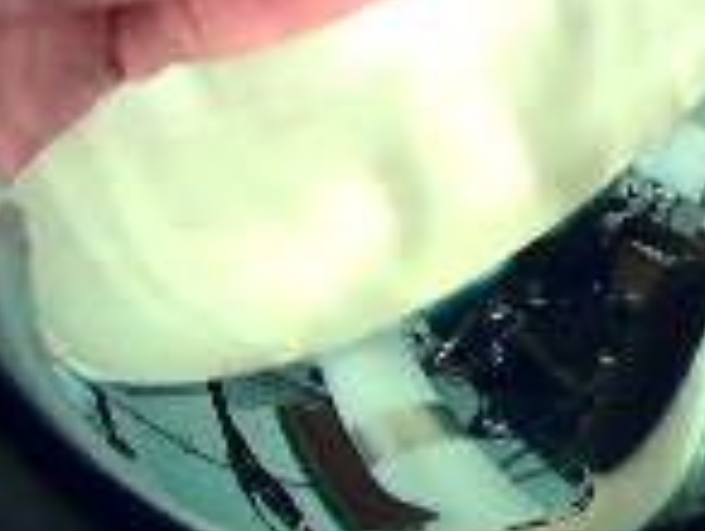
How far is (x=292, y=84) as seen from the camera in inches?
8.04

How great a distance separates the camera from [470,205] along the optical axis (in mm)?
315

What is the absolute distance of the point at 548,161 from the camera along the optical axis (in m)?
0.308

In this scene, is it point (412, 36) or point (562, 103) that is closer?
point (412, 36)

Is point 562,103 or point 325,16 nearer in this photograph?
point 325,16

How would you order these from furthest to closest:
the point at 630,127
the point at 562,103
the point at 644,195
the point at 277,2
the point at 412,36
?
the point at 644,195 > the point at 630,127 > the point at 562,103 > the point at 412,36 > the point at 277,2

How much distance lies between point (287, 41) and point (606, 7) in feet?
0.825

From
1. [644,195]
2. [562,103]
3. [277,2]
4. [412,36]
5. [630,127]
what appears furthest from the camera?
[644,195]

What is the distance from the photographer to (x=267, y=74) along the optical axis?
0.649ft

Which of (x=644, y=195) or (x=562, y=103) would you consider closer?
(x=562, y=103)

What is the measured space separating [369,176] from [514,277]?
0.319m

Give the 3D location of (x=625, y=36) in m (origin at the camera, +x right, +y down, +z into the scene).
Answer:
(0.237, -0.170, 0.228)

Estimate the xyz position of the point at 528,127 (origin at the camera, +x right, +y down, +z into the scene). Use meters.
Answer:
(0.137, -0.098, 0.271)

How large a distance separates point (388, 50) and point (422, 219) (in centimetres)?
14.5

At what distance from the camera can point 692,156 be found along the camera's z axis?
0.342m

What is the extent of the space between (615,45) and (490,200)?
0.180m

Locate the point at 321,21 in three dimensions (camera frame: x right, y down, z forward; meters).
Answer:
(-0.023, -0.114, 0.169)

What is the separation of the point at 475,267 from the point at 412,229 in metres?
0.101

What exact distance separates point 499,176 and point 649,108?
210mm

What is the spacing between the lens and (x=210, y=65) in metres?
0.190

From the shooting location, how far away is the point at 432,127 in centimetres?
24.6

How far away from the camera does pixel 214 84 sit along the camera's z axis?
0.198 meters

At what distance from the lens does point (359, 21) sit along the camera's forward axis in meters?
0.181
